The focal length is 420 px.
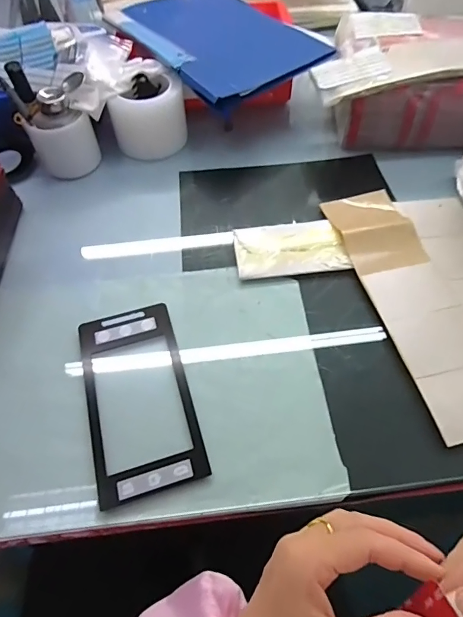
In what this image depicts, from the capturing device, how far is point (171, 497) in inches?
14.66

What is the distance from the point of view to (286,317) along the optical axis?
1.564 feet

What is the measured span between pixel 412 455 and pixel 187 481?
0.679 ft

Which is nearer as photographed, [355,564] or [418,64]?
[355,564]

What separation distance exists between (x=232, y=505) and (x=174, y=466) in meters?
0.061

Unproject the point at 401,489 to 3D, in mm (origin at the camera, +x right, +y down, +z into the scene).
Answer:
(152, 162, 374)

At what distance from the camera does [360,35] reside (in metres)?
0.654

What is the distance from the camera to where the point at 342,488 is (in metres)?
0.372

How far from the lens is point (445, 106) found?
0.576 metres

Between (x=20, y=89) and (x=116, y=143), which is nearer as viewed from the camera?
(x=20, y=89)

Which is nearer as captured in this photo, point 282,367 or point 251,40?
point 282,367

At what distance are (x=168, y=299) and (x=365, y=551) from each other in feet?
1.073

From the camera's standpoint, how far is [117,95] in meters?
0.595

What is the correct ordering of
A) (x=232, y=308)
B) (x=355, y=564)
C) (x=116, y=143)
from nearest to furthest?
(x=355, y=564) < (x=232, y=308) < (x=116, y=143)

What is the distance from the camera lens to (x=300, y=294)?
0.491 meters

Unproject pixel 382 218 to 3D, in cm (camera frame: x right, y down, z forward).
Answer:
(19.6, -11.6, 53.8)

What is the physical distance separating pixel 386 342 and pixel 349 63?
424 mm

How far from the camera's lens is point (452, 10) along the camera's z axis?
2.413ft

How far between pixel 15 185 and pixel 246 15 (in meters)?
0.507

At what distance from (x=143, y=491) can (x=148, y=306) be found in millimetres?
199

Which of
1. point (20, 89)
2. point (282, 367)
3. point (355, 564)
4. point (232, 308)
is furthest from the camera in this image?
point (20, 89)

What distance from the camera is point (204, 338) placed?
459 millimetres

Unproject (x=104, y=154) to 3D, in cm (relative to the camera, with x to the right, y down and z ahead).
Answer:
(-20.2, -24.4, 65.9)
